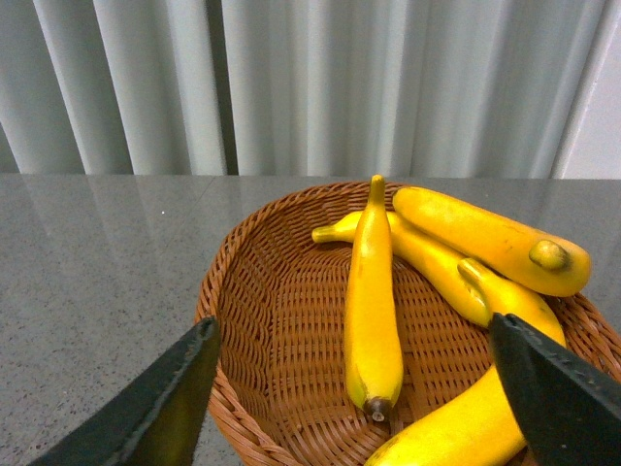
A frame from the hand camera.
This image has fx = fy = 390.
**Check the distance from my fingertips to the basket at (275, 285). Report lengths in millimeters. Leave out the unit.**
255

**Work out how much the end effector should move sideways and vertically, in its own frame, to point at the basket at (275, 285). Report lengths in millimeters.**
left by 42 / down by 144

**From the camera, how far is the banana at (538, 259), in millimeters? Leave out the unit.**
202

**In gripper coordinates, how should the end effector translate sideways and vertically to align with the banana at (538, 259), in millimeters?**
right by 111 / down by 42

